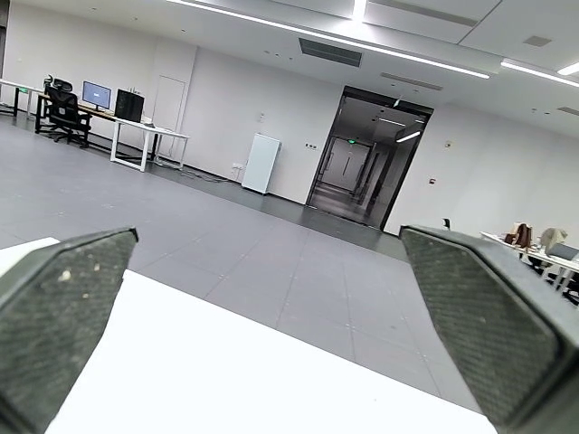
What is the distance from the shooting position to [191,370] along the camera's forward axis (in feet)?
1.134

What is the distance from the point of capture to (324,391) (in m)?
0.372

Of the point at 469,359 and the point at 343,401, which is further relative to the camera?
the point at 343,401

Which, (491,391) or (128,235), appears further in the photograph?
(128,235)

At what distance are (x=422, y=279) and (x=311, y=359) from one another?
384mm

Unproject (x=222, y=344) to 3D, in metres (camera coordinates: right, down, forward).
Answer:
(-0.088, 0.174, 0.400)

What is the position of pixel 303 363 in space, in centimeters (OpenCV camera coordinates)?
(3.1, 20.6, 40.9)

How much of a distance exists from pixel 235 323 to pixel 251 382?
10.9 centimetres

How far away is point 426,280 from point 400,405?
15.96 inches

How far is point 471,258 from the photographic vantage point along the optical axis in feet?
0.208

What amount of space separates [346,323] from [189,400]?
5.741 feet

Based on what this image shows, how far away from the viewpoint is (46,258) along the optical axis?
0.190ft

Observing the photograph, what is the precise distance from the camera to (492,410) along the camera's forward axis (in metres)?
0.061

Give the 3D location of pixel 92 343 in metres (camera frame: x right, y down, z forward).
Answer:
(-0.052, 0.033, 0.076)

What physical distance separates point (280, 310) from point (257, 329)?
4.665 feet

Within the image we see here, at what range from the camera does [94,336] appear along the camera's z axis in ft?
0.252

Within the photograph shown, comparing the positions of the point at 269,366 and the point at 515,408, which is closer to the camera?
the point at 515,408

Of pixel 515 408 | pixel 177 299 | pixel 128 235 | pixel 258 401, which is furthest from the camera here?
pixel 177 299

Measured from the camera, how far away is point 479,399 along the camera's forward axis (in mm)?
65

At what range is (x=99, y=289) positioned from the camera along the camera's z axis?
7.8 cm

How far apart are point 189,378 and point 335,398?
0.629ft

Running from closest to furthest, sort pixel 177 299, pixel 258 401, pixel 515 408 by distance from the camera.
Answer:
pixel 515 408 < pixel 258 401 < pixel 177 299

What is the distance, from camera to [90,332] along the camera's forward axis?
0.074m
